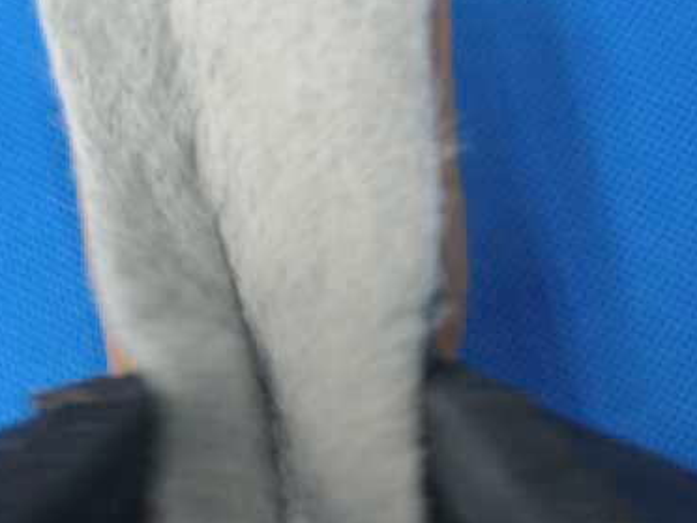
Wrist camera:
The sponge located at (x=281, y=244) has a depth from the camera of 6 inches.
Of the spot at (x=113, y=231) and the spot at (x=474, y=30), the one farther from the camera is the spot at (x=474, y=30).
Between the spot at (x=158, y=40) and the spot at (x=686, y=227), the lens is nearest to the spot at (x=158, y=40).
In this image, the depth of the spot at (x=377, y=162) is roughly 6 inches.
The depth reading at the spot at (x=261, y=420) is 6 inches.
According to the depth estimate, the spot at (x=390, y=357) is 6 inches from the camera.
